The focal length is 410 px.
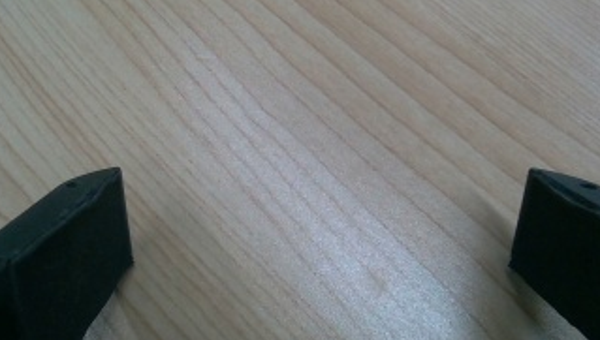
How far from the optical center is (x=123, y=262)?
3.51 inches

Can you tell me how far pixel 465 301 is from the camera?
3.75 inches

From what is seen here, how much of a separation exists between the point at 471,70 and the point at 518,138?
0.97 inches

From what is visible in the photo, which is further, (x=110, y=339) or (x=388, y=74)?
(x=388, y=74)

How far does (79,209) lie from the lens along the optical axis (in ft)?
0.220

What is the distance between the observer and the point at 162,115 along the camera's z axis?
113mm

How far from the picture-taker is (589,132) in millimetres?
116

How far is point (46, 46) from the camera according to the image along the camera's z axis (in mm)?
123

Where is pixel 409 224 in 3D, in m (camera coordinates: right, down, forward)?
(0.027, 0.013, 0.102)

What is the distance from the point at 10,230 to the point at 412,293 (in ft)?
0.264

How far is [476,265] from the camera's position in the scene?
0.324 feet

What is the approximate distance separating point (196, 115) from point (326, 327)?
0.214 ft

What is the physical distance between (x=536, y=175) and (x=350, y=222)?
0.136 feet

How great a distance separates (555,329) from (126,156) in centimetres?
11.1

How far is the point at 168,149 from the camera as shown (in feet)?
0.358

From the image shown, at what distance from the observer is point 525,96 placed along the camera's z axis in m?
0.120

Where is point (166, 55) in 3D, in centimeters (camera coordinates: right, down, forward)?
(-4.1, -3.5, 12.3)

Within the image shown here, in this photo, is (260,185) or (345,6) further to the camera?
(345,6)

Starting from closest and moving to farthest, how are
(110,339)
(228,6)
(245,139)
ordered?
(110,339)
(245,139)
(228,6)

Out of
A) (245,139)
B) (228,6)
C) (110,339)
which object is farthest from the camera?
(228,6)

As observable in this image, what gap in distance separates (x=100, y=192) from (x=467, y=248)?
83 millimetres

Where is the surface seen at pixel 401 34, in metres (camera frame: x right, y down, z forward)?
(0.032, -0.043, 0.129)

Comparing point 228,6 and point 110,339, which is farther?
point 228,6
